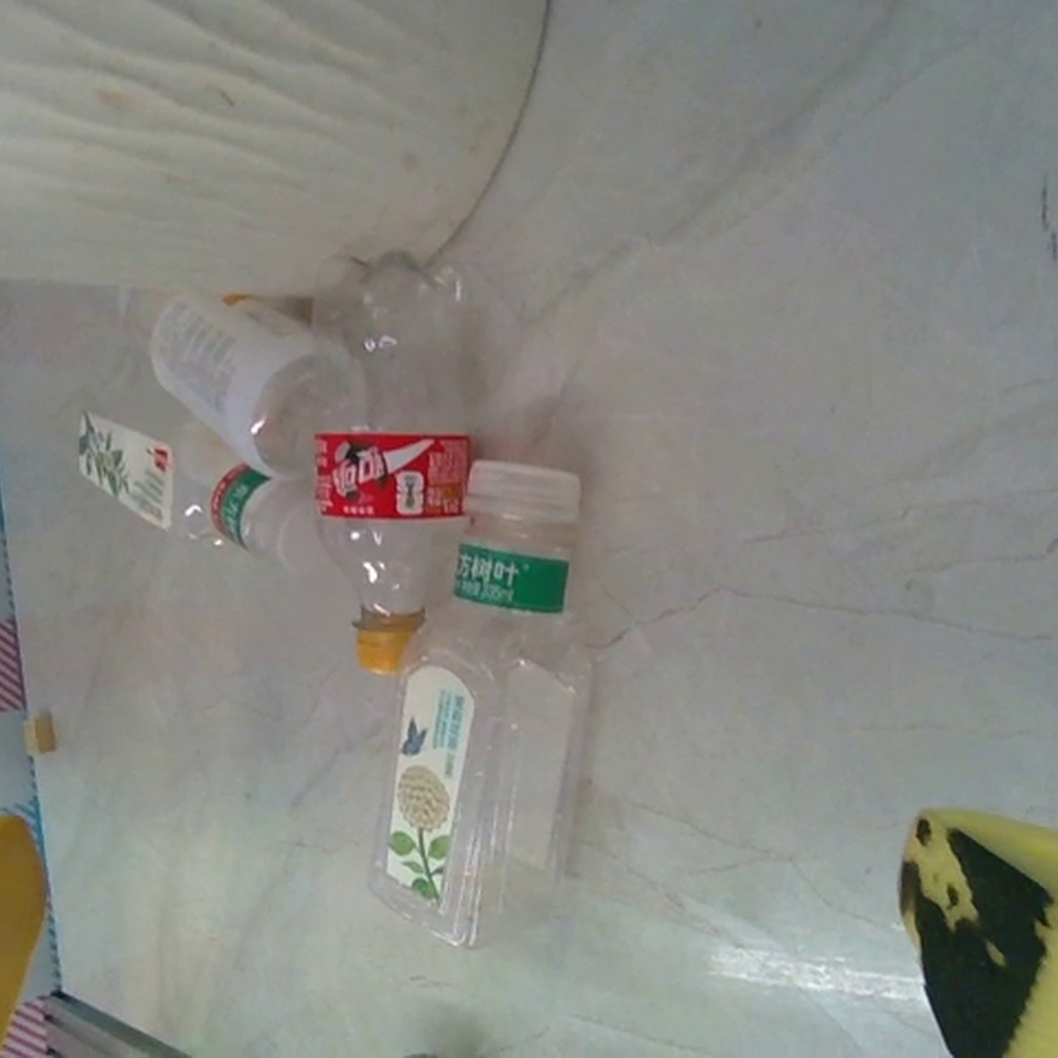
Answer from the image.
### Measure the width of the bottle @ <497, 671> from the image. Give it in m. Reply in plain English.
0.067 m

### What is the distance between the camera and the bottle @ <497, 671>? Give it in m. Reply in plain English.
Approximately 0.287 m.

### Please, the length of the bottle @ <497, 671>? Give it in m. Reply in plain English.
It measures roughly 0.160 m.

